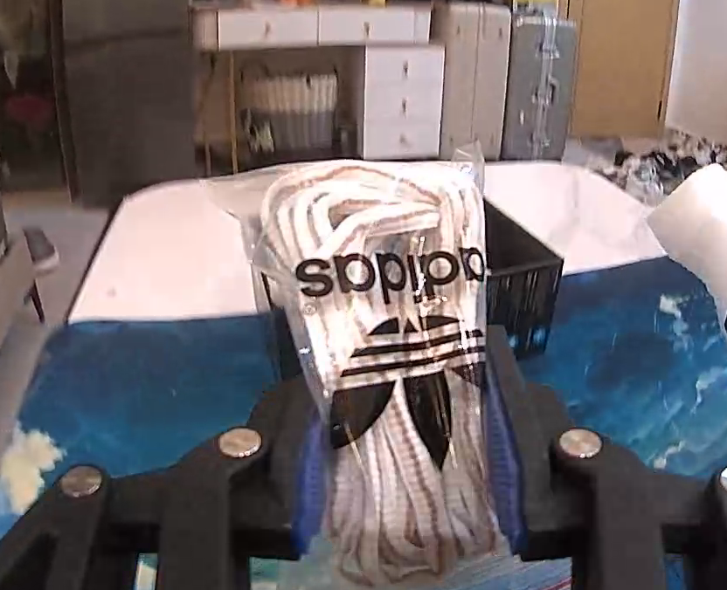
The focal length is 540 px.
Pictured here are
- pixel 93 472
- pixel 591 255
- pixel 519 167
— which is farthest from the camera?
pixel 519 167

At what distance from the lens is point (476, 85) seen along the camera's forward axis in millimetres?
2048

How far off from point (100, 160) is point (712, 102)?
322.5 cm

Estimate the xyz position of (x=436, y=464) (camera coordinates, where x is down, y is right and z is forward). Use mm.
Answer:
(32, 13, 97)

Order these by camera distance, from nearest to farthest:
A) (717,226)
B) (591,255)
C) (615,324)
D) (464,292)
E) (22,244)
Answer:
(464,292) < (717,226) < (615,324) < (591,255) < (22,244)

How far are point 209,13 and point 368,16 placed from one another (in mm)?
597

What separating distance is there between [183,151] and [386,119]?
80.7cm

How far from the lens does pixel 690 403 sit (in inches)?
10.74

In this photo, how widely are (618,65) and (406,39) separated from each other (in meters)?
1.60

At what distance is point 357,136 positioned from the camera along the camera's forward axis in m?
2.10

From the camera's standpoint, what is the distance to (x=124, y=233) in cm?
47.7

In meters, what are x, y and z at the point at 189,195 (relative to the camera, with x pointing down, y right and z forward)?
(-0.102, -0.190, 0.554)

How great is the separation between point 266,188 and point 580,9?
9.999 feet

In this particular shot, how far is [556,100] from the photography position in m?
2.15

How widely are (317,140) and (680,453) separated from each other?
2022 millimetres

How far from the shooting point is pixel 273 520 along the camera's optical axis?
0.07m

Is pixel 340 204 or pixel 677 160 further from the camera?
pixel 677 160

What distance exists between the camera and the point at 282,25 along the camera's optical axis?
175.4 centimetres

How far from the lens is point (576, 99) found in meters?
2.75

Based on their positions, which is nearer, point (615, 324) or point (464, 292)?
point (464, 292)

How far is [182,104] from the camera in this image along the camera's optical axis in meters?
1.78

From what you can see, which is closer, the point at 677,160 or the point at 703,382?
the point at 703,382

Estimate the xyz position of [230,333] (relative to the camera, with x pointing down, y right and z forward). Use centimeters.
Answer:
(2.7, -8.8, 35.1)
